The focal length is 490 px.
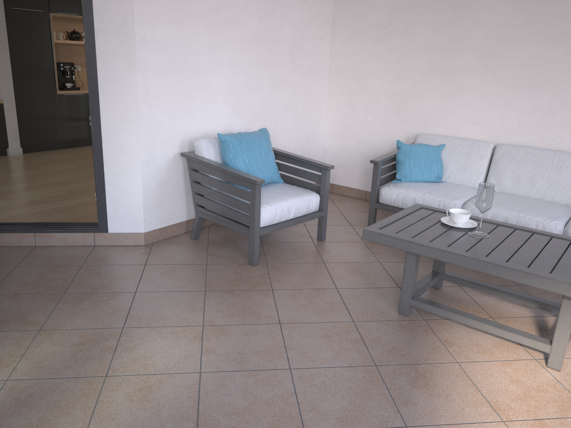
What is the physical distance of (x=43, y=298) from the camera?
2759 mm

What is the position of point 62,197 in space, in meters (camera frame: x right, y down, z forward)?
(-2.26, -0.17, 5.00)

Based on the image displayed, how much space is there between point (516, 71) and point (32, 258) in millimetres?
3841

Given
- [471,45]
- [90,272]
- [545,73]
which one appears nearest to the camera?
[90,272]

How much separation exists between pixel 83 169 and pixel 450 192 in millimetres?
4533

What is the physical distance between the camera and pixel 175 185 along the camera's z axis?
3689mm

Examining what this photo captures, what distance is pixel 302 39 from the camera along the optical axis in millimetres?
4505

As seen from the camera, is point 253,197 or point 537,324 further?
point 253,197

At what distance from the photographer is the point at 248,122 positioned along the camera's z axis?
13.7ft

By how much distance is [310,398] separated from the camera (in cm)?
205

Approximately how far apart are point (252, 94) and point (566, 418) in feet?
10.3

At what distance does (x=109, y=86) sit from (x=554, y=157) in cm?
322

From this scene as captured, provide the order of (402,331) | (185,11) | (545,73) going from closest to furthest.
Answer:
(402,331), (185,11), (545,73)

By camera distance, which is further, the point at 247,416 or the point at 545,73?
the point at 545,73

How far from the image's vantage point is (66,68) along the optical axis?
23.8 feet

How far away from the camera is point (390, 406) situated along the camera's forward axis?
2.02 metres

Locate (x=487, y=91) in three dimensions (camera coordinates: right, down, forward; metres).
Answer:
(1.67, -1.02, 4.09)

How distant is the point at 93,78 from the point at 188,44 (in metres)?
0.70

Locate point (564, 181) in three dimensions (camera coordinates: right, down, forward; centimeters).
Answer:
(205, -24, 363)

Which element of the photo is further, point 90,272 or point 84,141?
point 84,141

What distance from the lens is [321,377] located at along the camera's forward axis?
86.1 inches

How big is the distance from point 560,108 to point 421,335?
7.71ft

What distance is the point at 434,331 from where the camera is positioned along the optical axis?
102 inches
